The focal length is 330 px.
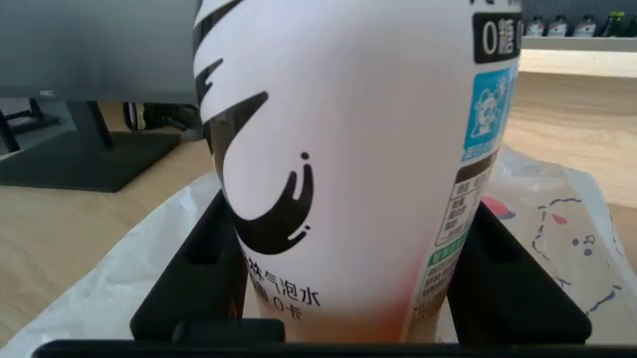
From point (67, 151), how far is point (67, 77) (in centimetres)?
14.2

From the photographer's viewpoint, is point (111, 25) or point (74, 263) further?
point (111, 25)

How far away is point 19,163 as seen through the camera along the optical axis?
0.503 meters

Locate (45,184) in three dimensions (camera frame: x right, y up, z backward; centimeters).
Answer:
(-37.7, -0.9, -44.6)

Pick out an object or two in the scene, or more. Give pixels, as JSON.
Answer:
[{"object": "bottle", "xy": [347, 170]}, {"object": "bag", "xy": [557, 229]}]

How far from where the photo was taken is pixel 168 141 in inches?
21.61

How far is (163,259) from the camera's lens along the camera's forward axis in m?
0.128

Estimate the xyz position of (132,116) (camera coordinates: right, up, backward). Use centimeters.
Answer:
(-33.4, 11.2, -58.5)

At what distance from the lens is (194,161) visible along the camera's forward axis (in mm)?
502

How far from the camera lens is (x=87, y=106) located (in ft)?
1.578

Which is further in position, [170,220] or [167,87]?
[167,87]

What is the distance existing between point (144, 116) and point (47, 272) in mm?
363

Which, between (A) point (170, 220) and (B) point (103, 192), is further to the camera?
(B) point (103, 192)

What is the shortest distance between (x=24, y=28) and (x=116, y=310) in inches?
20.34

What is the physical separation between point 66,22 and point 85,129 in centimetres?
15.9

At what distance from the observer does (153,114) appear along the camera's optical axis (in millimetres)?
601

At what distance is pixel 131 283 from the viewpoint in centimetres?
11.6

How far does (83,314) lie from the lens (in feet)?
0.339
